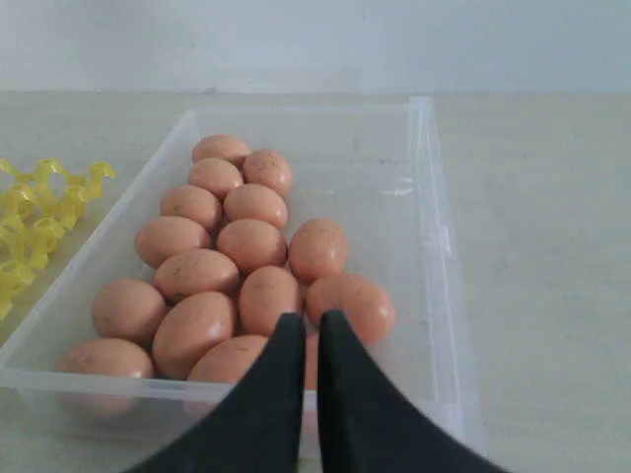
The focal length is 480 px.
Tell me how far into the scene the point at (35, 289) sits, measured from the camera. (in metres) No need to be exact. 0.38 meters
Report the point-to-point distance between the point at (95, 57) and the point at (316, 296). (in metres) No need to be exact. 0.55 meters
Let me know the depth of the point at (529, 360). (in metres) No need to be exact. 0.31 meters
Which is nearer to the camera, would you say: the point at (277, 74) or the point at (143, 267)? the point at (143, 267)
